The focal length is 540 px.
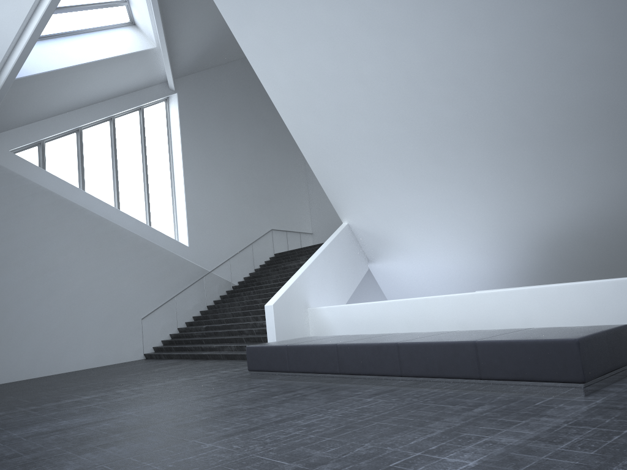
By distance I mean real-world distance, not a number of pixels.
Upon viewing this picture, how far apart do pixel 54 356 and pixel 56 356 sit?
55 millimetres

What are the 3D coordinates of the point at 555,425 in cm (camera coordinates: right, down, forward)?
(196, 155, 441)

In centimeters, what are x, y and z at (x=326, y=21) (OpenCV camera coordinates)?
(27, -434, 1104)

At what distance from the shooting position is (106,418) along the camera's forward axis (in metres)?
6.95

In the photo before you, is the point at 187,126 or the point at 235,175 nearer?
the point at 187,126

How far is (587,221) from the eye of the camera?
458 inches

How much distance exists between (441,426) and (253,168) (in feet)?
65.3

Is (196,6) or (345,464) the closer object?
(345,464)

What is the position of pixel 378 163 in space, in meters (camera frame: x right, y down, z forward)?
(1.68, -1.86, 14.16)

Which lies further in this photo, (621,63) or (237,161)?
(237,161)

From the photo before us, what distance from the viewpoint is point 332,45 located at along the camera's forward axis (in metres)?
11.5

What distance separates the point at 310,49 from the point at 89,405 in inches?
329

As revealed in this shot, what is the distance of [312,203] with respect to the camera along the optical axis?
27095 millimetres

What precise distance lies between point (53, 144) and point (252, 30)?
7.83 meters

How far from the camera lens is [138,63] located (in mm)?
17303

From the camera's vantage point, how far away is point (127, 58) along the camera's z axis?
16517 millimetres

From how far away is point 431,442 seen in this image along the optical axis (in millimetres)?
4298

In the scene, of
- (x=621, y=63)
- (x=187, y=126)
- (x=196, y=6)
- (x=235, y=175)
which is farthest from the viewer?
(x=235, y=175)

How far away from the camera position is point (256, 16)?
12.1 meters

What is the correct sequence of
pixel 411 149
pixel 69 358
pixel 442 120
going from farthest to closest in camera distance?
pixel 69 358 > pixel 411 149 > pixel 442 120

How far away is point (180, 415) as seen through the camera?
261 inches

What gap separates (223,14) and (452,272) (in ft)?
32.4

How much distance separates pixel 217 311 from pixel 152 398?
10.6 m
